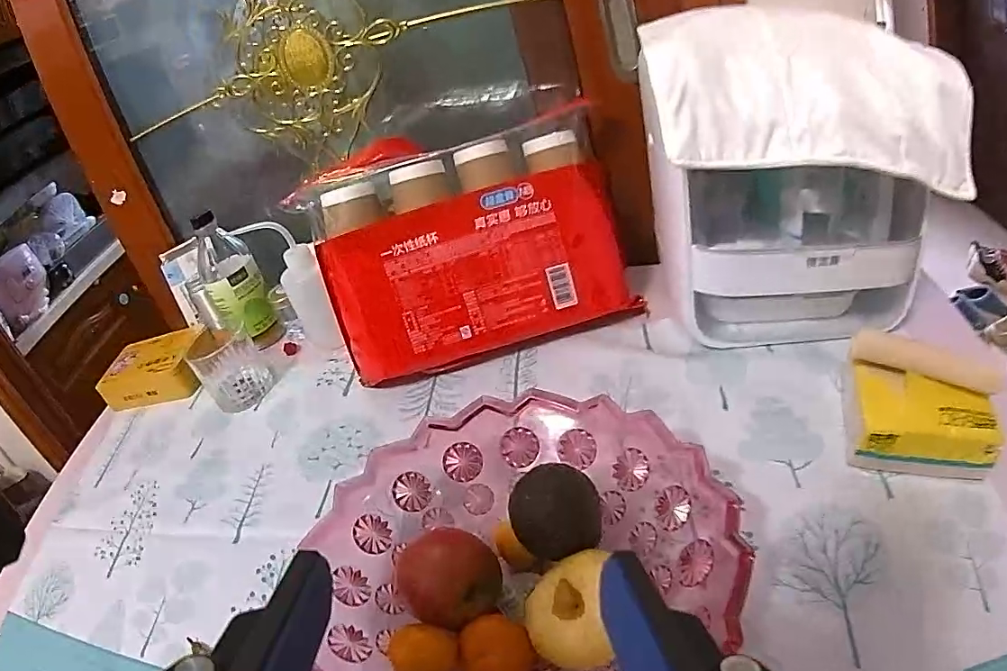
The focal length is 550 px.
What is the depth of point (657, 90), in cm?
31.8
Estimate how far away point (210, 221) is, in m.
0.598
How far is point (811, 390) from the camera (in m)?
0.415
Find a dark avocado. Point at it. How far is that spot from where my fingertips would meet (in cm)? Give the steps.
Where the fingertips would meet: pixel (469, 567), depth ~ 12.9 cm
Dark avocado: pixel (555, 513), depth ~ 31.3 cm
Forward = object depth - fingertip depth = 31.3 - 12.9 = 18.4 cm
Right of the fingertips ~ 5.1 cm
Down from the fingertips ~ 2.0 cm
Distance = sqrt(forward**2 + right**2 + down**2) = sqrt(18.4**2 + 5.1**2 + 2.0**2) = 19.2 cm
